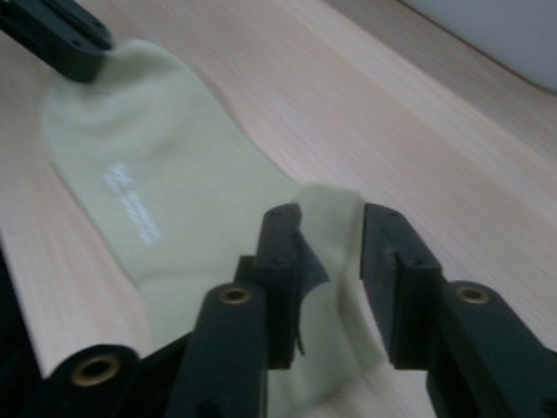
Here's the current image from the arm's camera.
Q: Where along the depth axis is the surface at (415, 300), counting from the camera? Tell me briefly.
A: About 72 millimeters.
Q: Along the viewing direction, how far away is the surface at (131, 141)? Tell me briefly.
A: Maybe 197 millimeters.
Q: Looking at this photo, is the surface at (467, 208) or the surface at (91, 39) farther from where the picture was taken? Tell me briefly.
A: The farther one is the surface at (91, 39).
